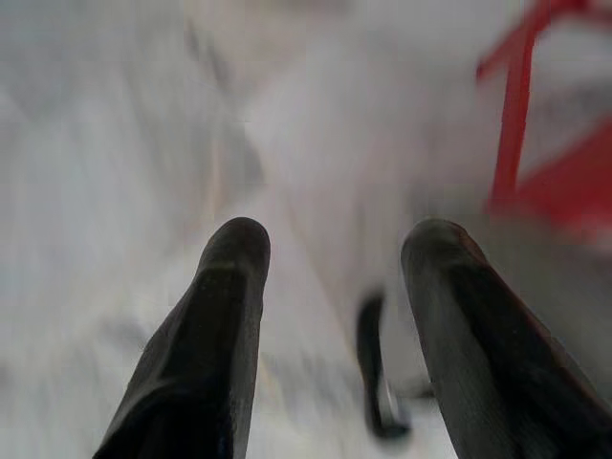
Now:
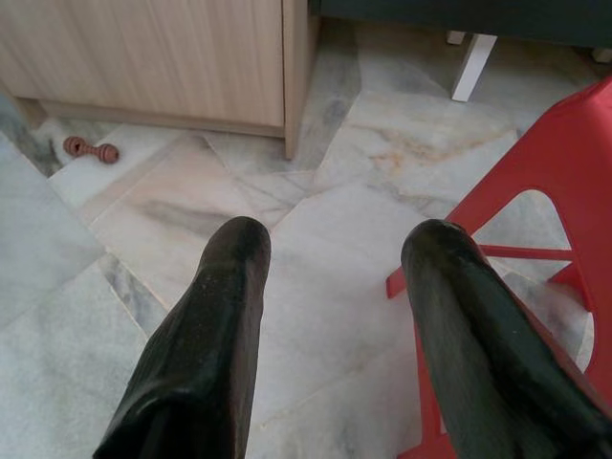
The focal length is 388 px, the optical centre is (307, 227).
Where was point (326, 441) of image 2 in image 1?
[395, 204]
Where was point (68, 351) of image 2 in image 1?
[157, 105]
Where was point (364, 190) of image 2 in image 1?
out of view
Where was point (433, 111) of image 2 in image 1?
out of view
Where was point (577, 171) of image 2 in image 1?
out of view
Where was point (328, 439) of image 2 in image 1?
[397, 202]
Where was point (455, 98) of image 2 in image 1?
out of view
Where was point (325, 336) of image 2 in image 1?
[404, 112]
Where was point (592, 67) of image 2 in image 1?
out of view
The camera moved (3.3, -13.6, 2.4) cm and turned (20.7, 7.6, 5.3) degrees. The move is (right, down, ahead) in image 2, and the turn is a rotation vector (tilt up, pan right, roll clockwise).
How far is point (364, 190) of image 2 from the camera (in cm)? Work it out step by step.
Same point in image 1: out of view, so can't triangulate
Estimated depth: about 78.4 cm
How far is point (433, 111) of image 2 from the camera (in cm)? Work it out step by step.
Same point in image 1: out of view, so can't triangulate
Estimated depth: about 92.0 cm
